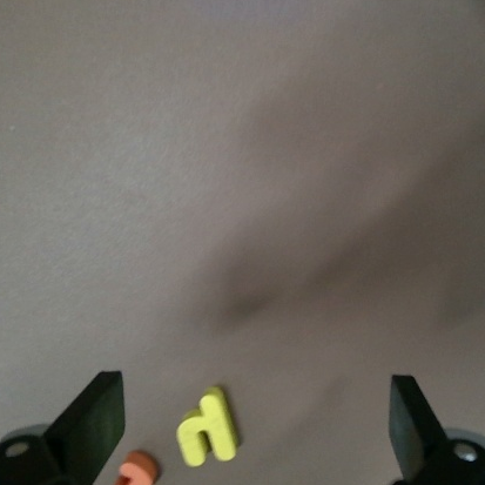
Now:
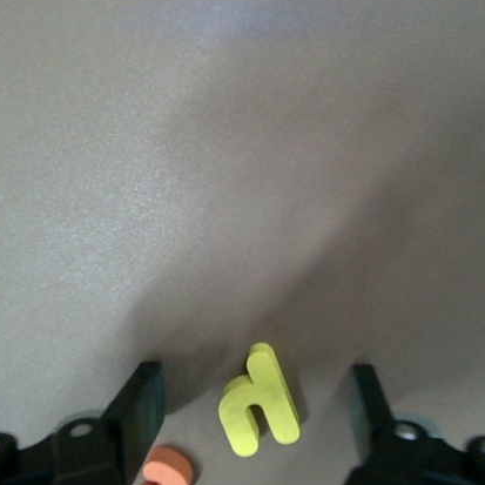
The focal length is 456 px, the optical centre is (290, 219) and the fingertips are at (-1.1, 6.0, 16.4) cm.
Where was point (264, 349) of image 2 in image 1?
[215, 392]
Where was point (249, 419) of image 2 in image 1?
[199, 440]
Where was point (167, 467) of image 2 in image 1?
[137, 467]
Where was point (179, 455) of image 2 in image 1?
[147, 458]
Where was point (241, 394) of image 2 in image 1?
[195, 422]
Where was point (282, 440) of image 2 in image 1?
[221, 458]
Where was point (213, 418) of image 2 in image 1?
[174, 435]
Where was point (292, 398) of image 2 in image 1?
[233, 428]
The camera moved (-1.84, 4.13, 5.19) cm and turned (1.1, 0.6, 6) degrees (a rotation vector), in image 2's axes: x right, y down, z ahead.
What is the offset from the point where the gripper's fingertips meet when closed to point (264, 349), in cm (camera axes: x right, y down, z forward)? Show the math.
In image 1: (215, 392)
Lens distortion: small
Without the rotation = (215, 392) rotated by (-1.1, -0.6, -6) degrees = (229, 410)
Parallax in y = 410 - 349 = 61 px
Pixels from centre = 410 - 219 = 191 px
Depth = (focal length * move down - pixels from centre * move ahead) / parallax = (456 * 4.13 - 191 * 5.19) / 61 = (1883.28 - 991.29) / 61 = 891.99 / 61 = 14.6 cm
Right of the camera = (x - centre x) * depth / focal length = (264 - 290) * 14.6 / 456 = -0.8 cm
Down from the camera = (y - centre y) * depth / focal length = (349 - 219) * 14.6 / 456 = 4.2 cm
From the fingertips = (right, down, depth) - fingertips = (-0.8, 4.2, 14.6) - (-1.1, 6.0, 16.4) = (0.3, -1.8, -1.8) cm
Between the fingers? no
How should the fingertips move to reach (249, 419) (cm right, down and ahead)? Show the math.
In image 1: (199, 440)
Lens distortion: small
Without the rotation = (199, 440) rotated by (-1.1, -0.6, -6) degrees = (217, 460)
Parallax in y = 460 - 419 = 41 px
Pixels from centre = 460 - 219 = 241 px
Depth = (focal length * move down - pixels from centre * move ahead) / parallax = (456 * 4.13 - 241 * 5.19) / 41 = (1883.28 - 1250.79) / 41 = 632.49 / 41 = 15.4 cm
Right of the camera = (x - centre x) * depth / focal length = (249 - 290) * 15.4 / 456 = -1.4 cm
Down from the camera = (y - centre y) * depth / focal length = (419 - 219) * 15.4 / 456 = 6.8 cm
From the fingertips = (right, down, depth) - fingertips = (-1.4, 6.8, 15.4) - (-1.1, 6.0, 16.4) = (-0.3, 0.8, -1.0) cm
Between the fingers? yes
